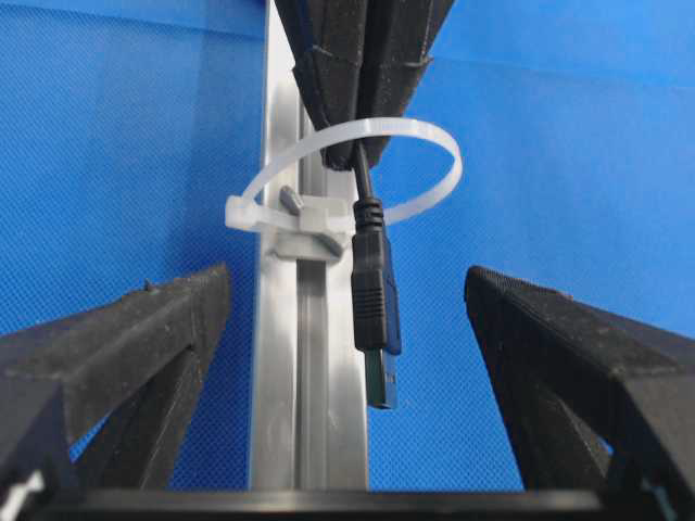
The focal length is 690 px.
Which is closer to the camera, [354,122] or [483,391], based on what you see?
[354,122]

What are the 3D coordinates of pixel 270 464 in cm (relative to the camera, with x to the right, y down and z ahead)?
(-1.6, 5.1, 16.8)

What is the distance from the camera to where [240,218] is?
18.4cm

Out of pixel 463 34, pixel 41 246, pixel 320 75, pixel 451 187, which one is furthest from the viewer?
pixel 463 34

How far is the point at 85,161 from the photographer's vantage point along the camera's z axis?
22.7cm

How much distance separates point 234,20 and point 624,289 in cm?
17.7

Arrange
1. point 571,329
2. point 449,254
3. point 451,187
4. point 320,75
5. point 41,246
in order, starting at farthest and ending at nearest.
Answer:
point 449,254 → point 41,246 → point 451,187 → point 320,75 → point 571,329

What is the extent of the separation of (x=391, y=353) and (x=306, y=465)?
4.0cm

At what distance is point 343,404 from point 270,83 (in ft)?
0.358

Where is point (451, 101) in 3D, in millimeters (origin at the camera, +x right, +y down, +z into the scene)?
(46, -61, 271)

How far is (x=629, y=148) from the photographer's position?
27.7 cm

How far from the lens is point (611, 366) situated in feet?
0.284

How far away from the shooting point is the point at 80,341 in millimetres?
92

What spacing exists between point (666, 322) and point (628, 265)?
24 mm

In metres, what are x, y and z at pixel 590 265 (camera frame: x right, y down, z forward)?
(0.090, 0.003, 0.245)

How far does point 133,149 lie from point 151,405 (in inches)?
5.14

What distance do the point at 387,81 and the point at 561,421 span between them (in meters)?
0.081

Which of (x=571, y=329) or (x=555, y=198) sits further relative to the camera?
(x=555, y=198)

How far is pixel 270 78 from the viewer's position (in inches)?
8.91

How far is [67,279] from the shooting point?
20.6 centimetres

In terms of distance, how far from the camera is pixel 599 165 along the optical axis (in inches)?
10.61

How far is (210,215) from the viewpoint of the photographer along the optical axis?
22.6 cm

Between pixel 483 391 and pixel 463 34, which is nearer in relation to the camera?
pixel 483 391
